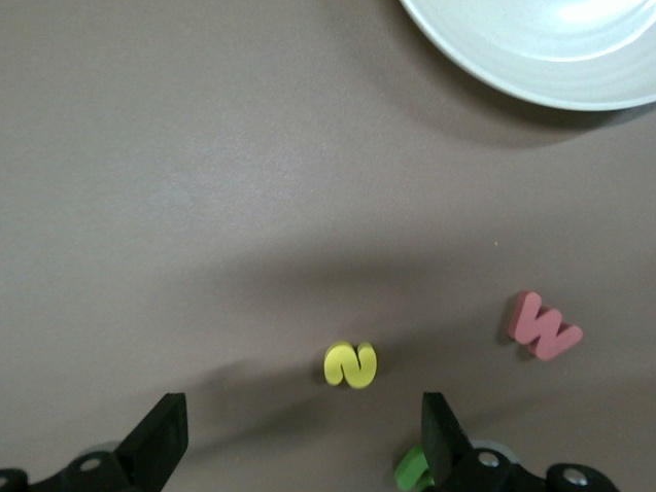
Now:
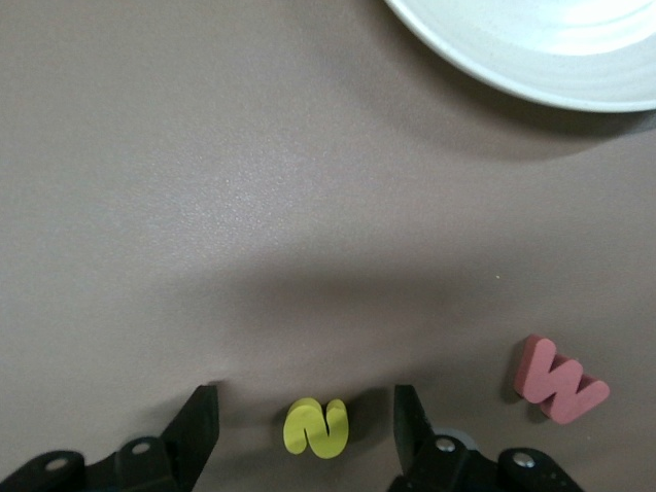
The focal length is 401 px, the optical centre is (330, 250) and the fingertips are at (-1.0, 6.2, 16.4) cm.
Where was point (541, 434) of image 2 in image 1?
[527, 371]
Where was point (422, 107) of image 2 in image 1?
[437, 103]
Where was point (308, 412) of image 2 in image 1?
[343, 351]
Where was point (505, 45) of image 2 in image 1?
[505, 52]
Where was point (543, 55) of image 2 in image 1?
[536, 60]
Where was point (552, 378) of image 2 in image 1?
[537, 324]
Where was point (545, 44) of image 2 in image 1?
[539, 51]
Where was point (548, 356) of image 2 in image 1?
[535, 307]
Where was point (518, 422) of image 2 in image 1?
[510, 361]
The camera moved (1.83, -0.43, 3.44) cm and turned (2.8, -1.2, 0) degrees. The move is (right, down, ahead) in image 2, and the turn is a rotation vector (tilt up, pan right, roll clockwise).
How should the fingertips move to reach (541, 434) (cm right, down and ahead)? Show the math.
Match in image 1: (527, 371)
Lens distortion: small
Without the rotation = (527, 371) rotated by (-2.8, 1.2, 0) degrees = (541, 394)
Disparity in y = 394 - 434 = -40 px
Pixels from centre = 394 - 250 = 144 px
Depth = (focal length * move down - pixels from centre * move ahead) / disparity = (401 * (-0.43) - 144 * 3.44) / (-40) = (-172.43 - 495.36) / (-40) = -667.79 / (-40) = 16.7 cm
Right of the camera: about 8.9 cm
Down from the camera: about 7.8 cm
From the fingertips = (right, down, depth) - fingertips = (8.9, 7.8, 16.7) - (-1.0, 6.2, 16.4) = (9.9, 1.6, 0.3) cm
Would closing now pinch that exact spot? no
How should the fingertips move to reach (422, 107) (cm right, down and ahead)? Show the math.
Match in image 1: (437, 103)
Lens distortion: small
Without the rotation = (437, 103) rotated by (-2.8, 1.2, 0) degrees = (444, 124)
Disparity in x = 444 - 422 = 22 px
Pixels from centre = 444 - 330 = 114 px
Depth = (focal length * move right - pixels from centre * move ahead) / disparity = (401 * 1.83 - 114 * 3.44) / 22 = (733.83 - 392.16) / 22 = 341.67 / 22 = 15.5 cm
Right of the camera = (x - centre x) * depth / focal length = (422 - 330) * 15.5 / 401 = 3.6 cm
Down from the camera = (y - centre y) * depth / focal length = (107 - 250) * 15.5 / 401 = -5.5 cm
From the fingertips = (right, down, depth) - fingertips = (3.6, -5.5, 15.5) - (-1.0, 6.2, 16.4) = (4.6, -11.7, -0.9) cm
Would closing now pinch that exact spot? no
